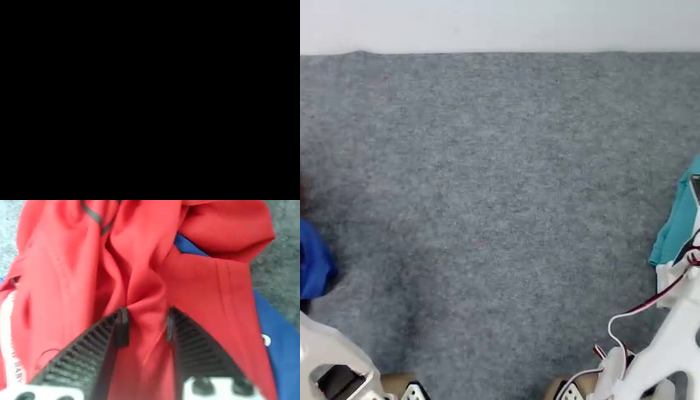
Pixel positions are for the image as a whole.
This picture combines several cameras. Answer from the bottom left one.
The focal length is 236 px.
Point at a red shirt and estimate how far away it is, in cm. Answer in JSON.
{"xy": [210, 216], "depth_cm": 13.8}
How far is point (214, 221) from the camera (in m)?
0.137
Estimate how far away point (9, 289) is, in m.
0.161
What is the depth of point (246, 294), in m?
0.132
